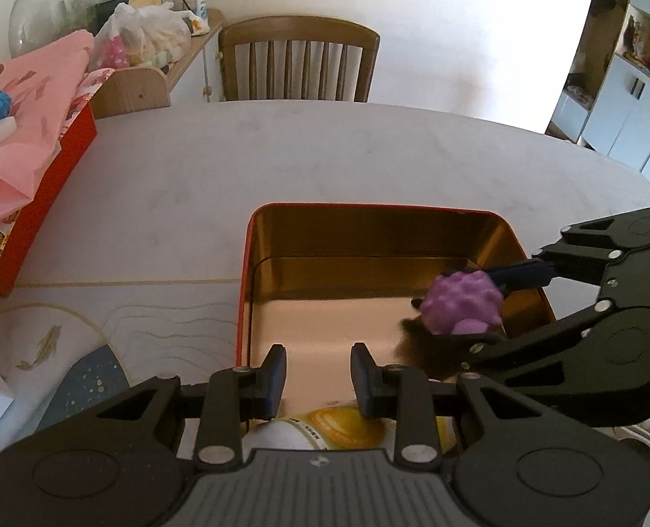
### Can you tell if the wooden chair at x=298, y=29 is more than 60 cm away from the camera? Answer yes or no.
yes

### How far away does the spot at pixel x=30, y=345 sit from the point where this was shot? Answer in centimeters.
19.4

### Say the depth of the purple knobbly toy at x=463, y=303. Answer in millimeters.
181

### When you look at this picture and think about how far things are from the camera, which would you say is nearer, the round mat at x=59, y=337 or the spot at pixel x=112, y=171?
round mat at x=59, y=337

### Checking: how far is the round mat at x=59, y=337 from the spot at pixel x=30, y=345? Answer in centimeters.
3.3

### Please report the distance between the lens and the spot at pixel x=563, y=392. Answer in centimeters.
8.9

